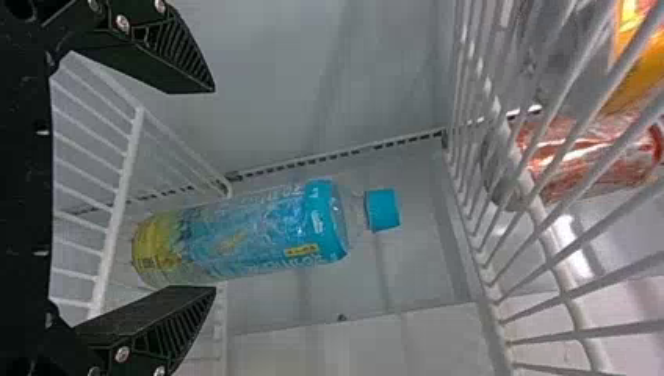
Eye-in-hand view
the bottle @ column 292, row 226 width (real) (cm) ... 6
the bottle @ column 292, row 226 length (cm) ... 20
